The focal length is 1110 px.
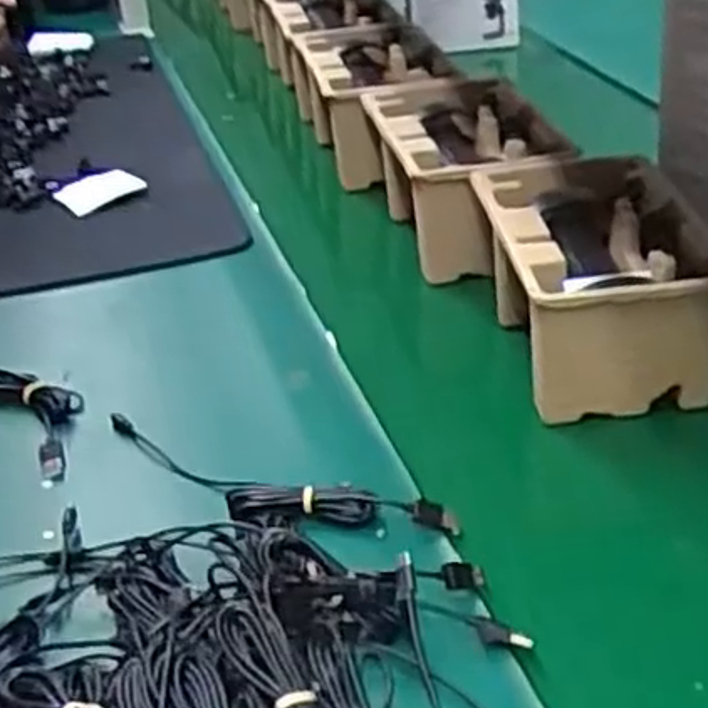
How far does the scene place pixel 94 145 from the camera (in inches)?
48.81

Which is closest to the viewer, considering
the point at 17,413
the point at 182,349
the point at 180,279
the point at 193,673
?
the point at 193,673

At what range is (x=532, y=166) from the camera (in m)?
0.882

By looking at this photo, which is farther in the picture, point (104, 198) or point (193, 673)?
point (104, 198)

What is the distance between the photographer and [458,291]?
95.4 cm

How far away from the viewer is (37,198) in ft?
3.743

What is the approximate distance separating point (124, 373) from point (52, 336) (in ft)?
0.303

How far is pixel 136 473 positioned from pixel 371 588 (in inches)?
9.24

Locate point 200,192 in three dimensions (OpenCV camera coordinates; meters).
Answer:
(-0.150, -0.158, 1.097)

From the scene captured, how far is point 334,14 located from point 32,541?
892 mm

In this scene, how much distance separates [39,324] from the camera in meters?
0.966

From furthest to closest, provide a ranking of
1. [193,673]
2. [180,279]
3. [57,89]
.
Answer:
[57,89] > [180,279] > [193,673]

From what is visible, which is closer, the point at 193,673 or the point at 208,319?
the point at 193,673

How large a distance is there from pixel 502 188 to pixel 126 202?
1.435ft

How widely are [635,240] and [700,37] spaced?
194 millimetres

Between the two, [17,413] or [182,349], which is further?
[182,349]

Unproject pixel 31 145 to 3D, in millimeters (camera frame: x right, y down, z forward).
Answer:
(-364, -235, 1278)

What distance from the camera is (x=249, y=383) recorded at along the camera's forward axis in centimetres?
85.1

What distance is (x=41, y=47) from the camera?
157.5cm

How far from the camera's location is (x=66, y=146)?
4.141 feet

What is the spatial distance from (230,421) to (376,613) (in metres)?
0.288

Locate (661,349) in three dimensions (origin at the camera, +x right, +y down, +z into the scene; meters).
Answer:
(0.205, -0.003, 0.729)

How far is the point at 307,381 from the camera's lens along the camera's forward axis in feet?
2.711
